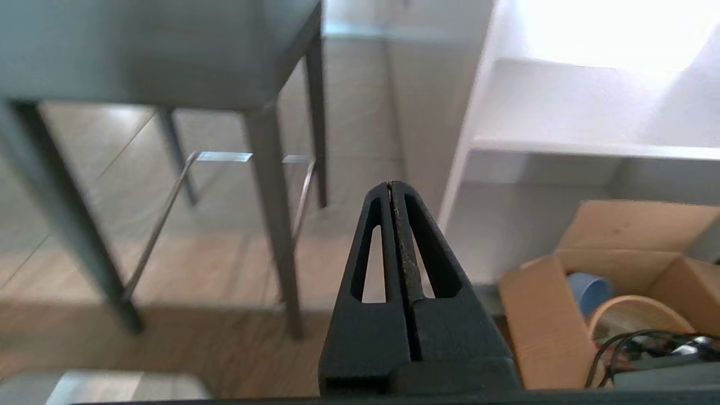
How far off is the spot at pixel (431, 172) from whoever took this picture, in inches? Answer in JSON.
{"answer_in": 28.4}

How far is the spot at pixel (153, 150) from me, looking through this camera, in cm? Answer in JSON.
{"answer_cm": 125.7}

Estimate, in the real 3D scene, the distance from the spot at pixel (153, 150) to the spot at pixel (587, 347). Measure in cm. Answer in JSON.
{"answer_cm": 135.3}

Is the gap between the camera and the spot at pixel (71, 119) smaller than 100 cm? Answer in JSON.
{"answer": false}

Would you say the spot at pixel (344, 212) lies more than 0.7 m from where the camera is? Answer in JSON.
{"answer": true}

